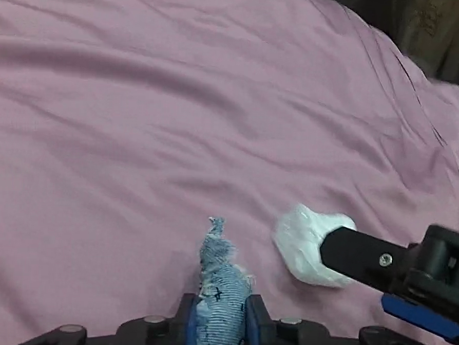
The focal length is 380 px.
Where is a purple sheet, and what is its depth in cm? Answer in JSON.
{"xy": [60, 128], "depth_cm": 19.5}
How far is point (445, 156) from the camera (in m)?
0.310
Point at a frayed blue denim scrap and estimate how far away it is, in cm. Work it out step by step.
Pixel: (226, 286)
Edge pixels: (198, 301), (244, 305)
Size in the image = √((244 − 198)² + (305 − 301)²) = 46 px
Real size ≈ 1.7 cm
Depth = focal length × real size / size in the image = 380 × 1.7 / 46 = 14.0 cm
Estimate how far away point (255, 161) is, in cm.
22.6
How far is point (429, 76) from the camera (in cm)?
65.2
